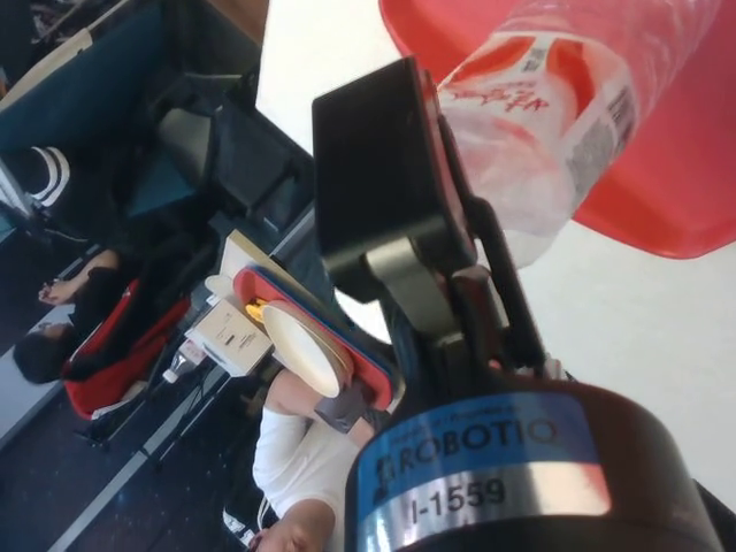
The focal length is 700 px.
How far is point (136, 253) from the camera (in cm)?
268.5
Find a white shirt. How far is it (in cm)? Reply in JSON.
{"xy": [303, 462], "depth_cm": 192.0}
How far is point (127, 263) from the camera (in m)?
2.70
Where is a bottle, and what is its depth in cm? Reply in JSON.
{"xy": [545, 104], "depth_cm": 23.3}
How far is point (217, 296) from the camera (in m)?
1.49
